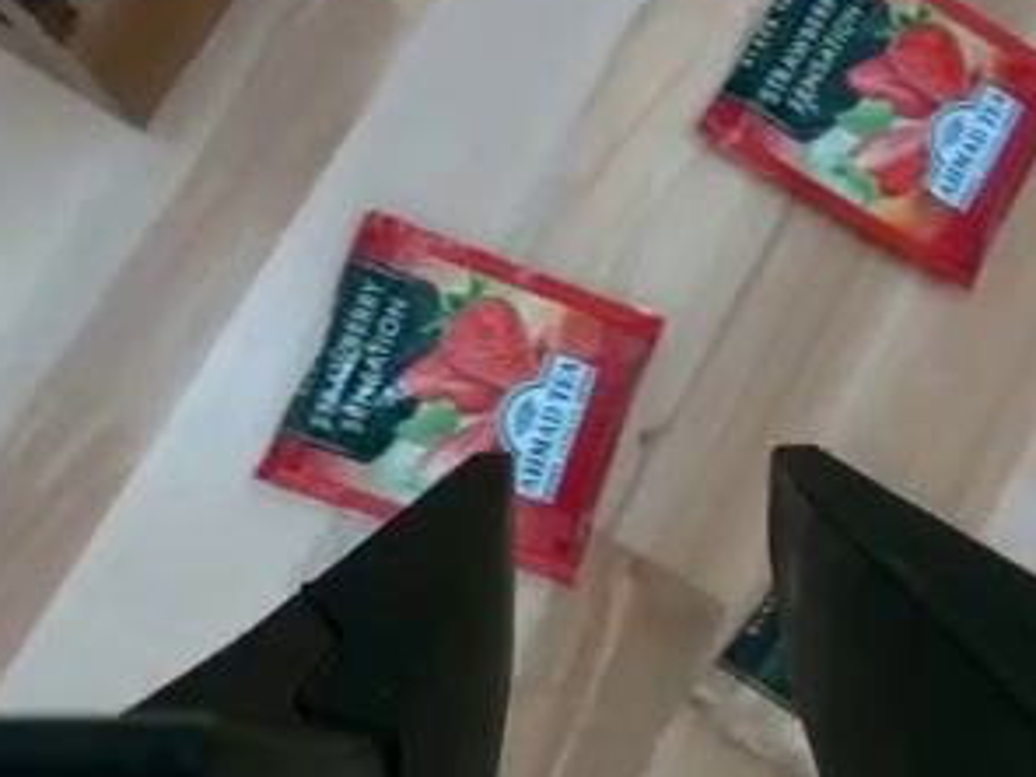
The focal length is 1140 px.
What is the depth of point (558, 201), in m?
0.268
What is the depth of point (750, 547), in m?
0.258
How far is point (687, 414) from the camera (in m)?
0.262
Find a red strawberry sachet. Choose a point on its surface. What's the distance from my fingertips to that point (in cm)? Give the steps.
Where the fingertips would meet: pixel (651, 507), depth: about 11.0 cm
Red strawberry sachet: pixel (481, 355), depth: about 25.7 cm
Ahead = object depth - fingertip depth = 25.7 - 11.0 = 14.7 cm
Right of the fingertips: about -2.5 cm
Down from the fingertips: about -0.9 cm
Straight-line distance = sqrt(ahead^2 + right^2 + down^2) = sqrt(14.7^2 + (-2.5)^2 + (-0.9)^2) = 14.9 cm
